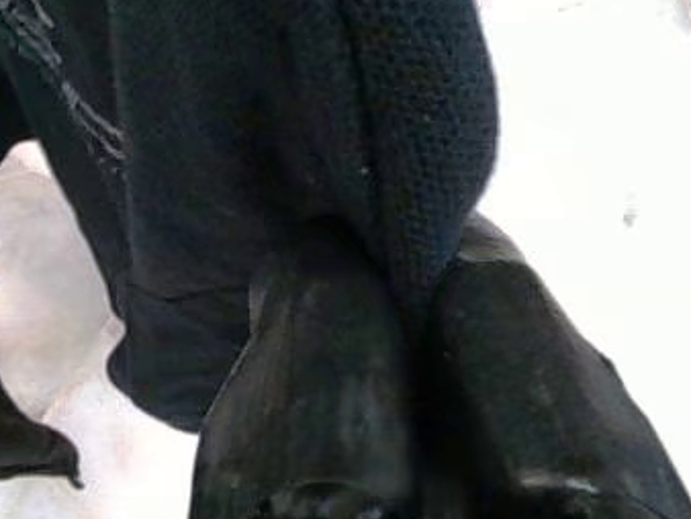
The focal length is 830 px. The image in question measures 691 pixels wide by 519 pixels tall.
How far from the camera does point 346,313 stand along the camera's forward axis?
65 millimetres

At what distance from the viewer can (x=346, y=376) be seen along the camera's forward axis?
61mm

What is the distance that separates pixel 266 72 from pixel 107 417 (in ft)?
2.287

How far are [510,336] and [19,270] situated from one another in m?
0.765

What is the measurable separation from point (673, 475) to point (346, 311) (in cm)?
2.7

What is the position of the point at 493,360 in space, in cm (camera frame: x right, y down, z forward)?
(1.1, 0.8, 6.3)

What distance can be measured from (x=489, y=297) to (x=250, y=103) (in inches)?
1.18

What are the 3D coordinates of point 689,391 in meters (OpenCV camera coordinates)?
(0.313, 0.120, 0.791)

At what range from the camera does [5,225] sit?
2.532 ft

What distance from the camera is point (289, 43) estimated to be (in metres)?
0.068

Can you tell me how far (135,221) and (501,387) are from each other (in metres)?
0.068

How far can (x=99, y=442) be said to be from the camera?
714 mm

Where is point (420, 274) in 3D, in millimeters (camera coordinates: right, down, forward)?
(6, 1, 71)

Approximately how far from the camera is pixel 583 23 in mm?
909

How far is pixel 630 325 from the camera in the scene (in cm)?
80.5

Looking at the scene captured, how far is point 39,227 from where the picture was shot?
0.775m

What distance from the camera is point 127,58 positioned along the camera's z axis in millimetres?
89

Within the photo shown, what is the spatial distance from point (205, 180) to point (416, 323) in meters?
0.036
